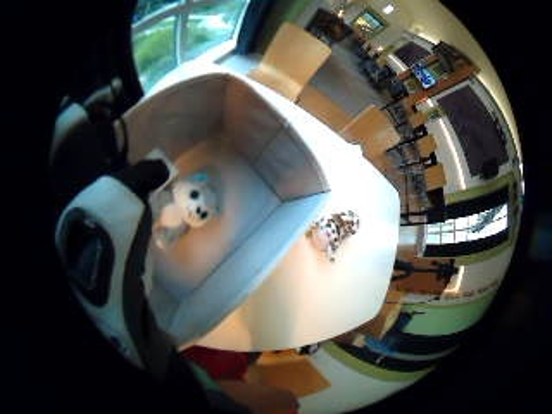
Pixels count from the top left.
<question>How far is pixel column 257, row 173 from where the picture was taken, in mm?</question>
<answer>Approx. 278mm</answer>
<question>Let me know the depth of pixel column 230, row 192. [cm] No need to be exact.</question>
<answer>Approx. 25cm</answer>
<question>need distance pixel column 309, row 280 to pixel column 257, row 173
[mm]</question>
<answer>Approx. 305mm</answer>
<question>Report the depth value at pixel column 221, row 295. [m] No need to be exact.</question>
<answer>Approx. 0.12m</answer>
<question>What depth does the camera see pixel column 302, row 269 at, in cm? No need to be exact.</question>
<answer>Approx. 31cm</answer>
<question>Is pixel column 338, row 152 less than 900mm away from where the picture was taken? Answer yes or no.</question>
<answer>Yes</answer>
